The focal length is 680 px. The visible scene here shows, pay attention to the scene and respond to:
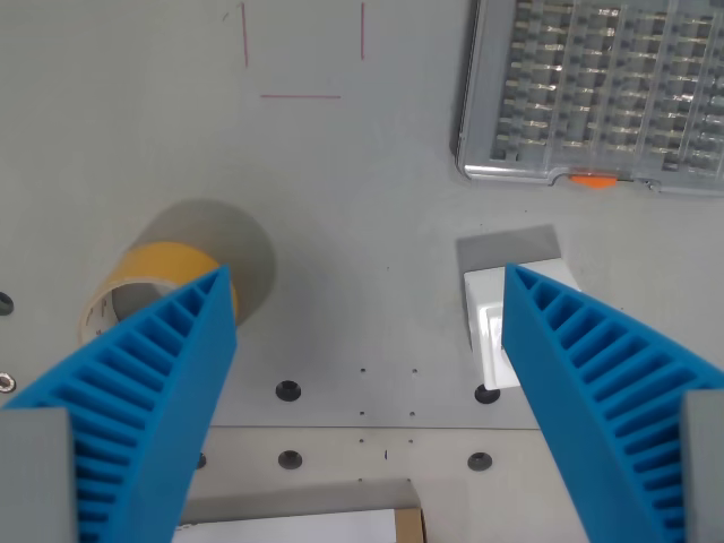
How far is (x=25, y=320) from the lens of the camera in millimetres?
454

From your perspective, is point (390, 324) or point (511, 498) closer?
point (390, 324)

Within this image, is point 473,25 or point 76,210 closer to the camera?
point 473,25

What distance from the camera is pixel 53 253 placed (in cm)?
43.3

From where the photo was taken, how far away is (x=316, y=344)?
0.465 meters

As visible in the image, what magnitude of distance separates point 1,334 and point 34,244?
0.239 feet

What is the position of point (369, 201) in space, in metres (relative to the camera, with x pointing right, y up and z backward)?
(0.002, 0.047, -0.421)

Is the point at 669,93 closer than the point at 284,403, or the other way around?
the point at 669,93

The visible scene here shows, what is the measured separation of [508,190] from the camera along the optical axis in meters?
0.419

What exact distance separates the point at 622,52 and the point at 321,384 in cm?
28.0

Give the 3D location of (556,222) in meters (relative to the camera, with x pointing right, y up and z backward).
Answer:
(0.119, 0.035, -0.429)

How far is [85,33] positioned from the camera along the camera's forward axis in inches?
14.83

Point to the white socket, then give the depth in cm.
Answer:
[489, 322], 40.3 cm

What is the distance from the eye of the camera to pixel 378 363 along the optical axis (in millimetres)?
473

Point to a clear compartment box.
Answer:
(594, 91)

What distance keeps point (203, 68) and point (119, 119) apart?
5.8cm

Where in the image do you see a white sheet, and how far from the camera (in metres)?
(294,526), 0.523 metres

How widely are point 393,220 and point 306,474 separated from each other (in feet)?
0.698

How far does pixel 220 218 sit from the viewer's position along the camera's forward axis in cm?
42.5

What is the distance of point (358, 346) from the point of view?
466 mm
